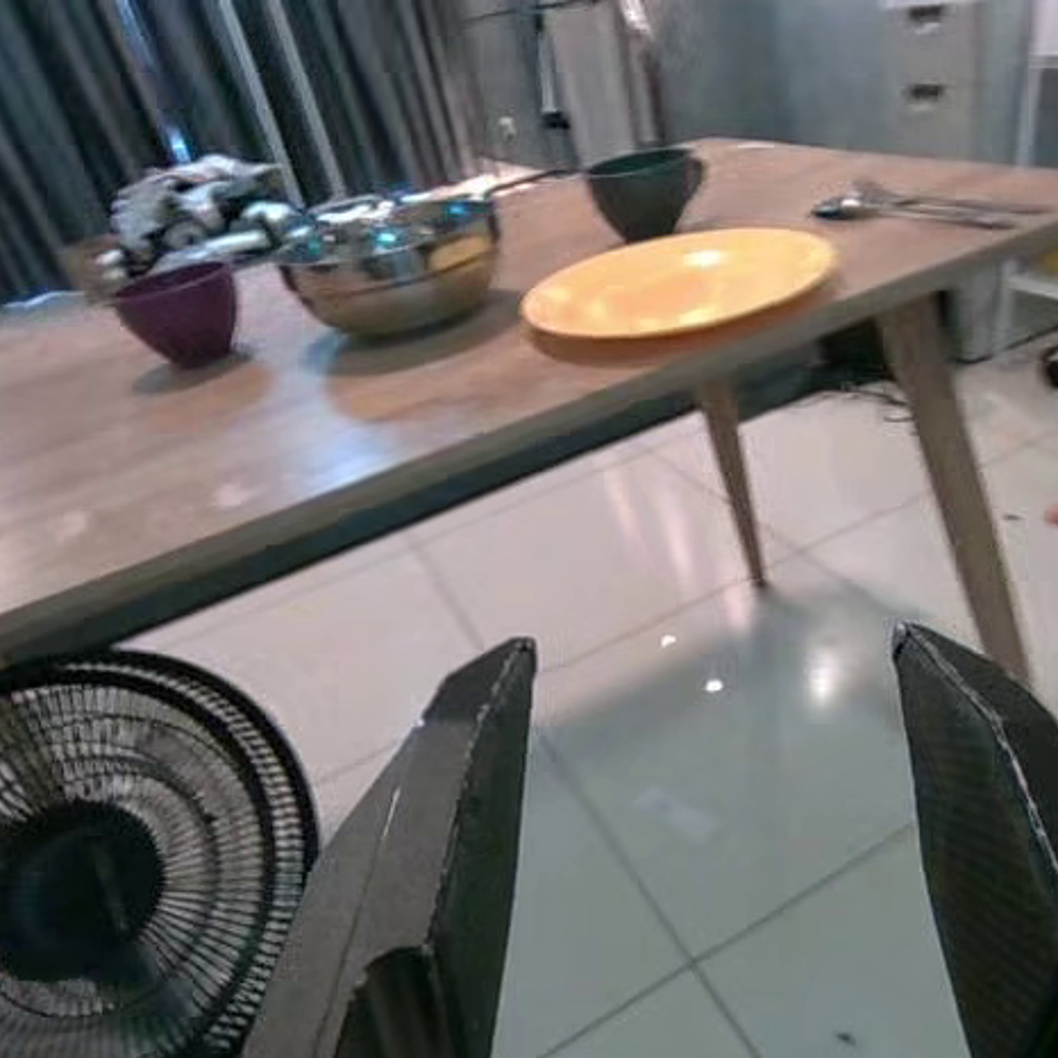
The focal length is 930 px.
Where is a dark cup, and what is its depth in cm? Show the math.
Pixel: (641, 191)
Edge pixels: (599, 206), (702, 180)
Apparent size = sqrt((702 - 599)^2 + (206 - 180)^2) = 106 px
Physical size: about 8.9 cm
Depth = focal length * physical size / apparent size = 930 * 8.9 / 106 = 78.1 cm
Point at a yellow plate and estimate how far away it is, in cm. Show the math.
Pixel: (580, 300)
Edge pixels: (522, 310), (833, 258)
Apparent size = sqrt((833 - 522)^2 + (310 - 258)^2) = 315 px
Physical size: about 20.8 cm
Depth = focal length * physical size / apparent size = 930 * 20.8 / 315 = 61.4 cm
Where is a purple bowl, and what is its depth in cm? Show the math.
Pixel: (178, 312)
Edge pixels: (130, 331), (236, 306)
Apparent size = sqrt((236 - 130)^2 + (331 - 306)^2) = 109 px
Physical size: about 7.8 cm
Depth = focal length * physical size / apparent size = 930 * 7.8 / 109 = 66.6 cm
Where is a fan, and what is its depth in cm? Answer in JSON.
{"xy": [112, 823], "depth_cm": 63.6}
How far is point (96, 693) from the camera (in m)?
0.644
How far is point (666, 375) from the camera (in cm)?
55.1
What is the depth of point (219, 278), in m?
0.714
